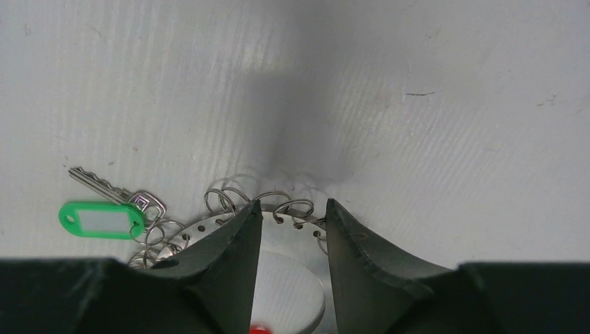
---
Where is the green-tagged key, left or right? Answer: left
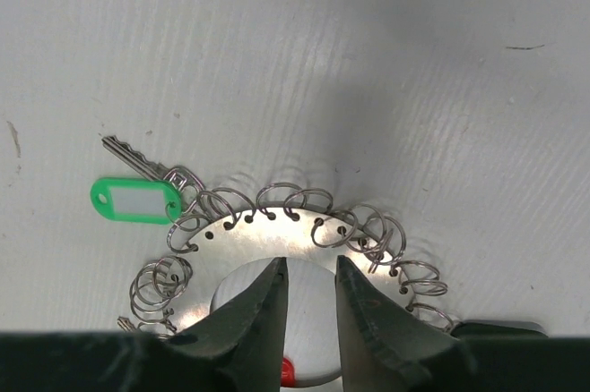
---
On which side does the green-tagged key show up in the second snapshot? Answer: left
